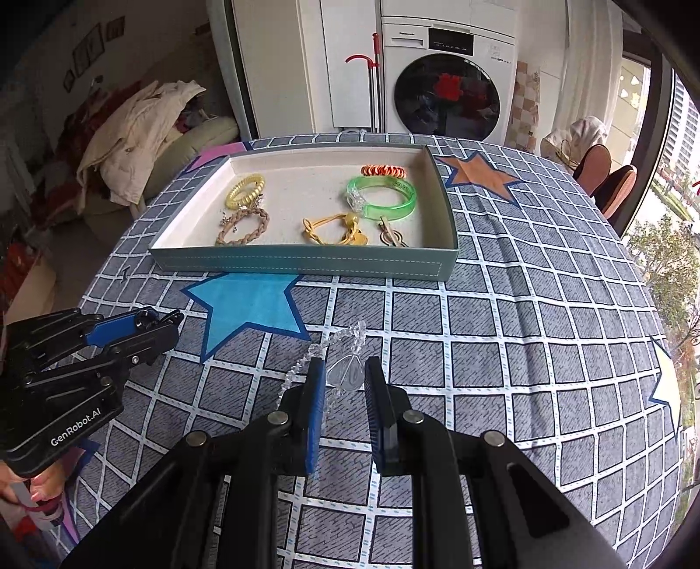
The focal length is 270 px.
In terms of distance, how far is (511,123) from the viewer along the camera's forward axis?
912mm

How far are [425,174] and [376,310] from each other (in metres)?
0.21

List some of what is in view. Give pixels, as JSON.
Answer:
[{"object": "clear crystal bead chain", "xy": [302, 368]}]

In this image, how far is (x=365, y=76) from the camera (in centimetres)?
92.2

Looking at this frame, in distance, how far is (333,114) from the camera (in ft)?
3.70

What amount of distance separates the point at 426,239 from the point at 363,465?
0.20 meters

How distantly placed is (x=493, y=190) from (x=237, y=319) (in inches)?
13.26

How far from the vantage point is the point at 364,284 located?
0.21m

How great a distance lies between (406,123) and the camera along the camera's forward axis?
41.12 inches

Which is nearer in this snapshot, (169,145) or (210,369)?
(210,369)

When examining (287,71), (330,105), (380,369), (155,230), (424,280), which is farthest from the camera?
(330,105)

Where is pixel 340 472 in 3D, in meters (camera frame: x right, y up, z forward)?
(-0.001, -0.101, 0.133)

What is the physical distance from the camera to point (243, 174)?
0.36m

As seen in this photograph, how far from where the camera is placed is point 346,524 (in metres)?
0.11

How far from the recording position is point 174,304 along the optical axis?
21.9 cm

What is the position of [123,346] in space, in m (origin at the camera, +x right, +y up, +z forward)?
(-0.124, -0.027, 0.113)

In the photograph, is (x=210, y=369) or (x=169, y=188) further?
(x=169, y=188)

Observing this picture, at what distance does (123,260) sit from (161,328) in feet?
0.81
